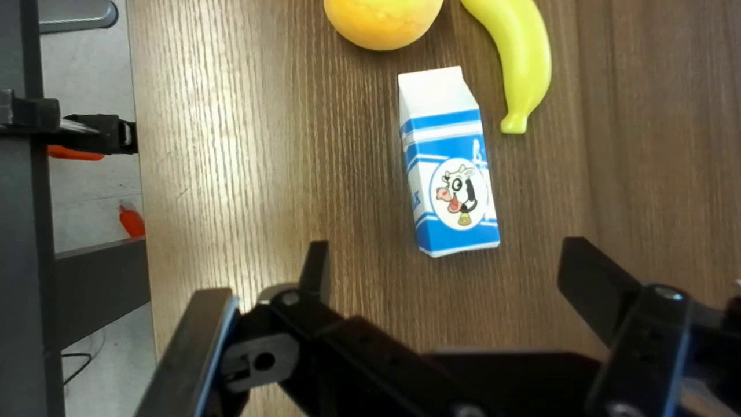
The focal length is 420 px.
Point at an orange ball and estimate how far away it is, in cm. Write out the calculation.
Pixel: (382, 25)
Edge pixels: (333, 25), (430, 25)
Apparent size = 430 - 333 = 97 px
True size ~ 5.4 cm
Depth = focal length * true size / apparent size = 420 * 5.4 / 97 = 23.4 cm
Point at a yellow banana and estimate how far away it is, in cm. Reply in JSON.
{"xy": [510, 18], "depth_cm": 25.5}
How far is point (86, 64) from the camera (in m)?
1.010
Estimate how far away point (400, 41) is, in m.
0.234
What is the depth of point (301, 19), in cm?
26.8
